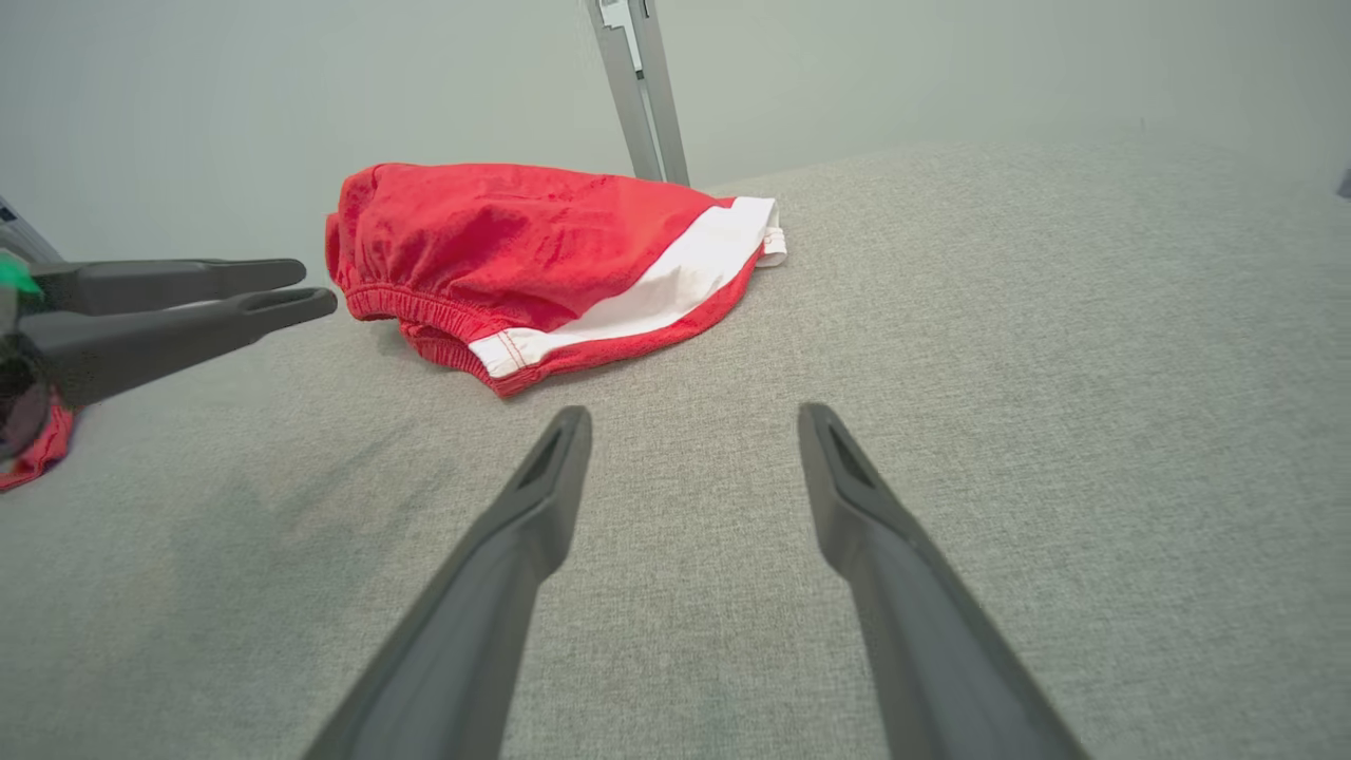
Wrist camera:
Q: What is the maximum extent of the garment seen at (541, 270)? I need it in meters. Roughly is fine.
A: That's around 0.25 m.
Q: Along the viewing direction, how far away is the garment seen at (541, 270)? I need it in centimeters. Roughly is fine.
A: 27 cm or so.
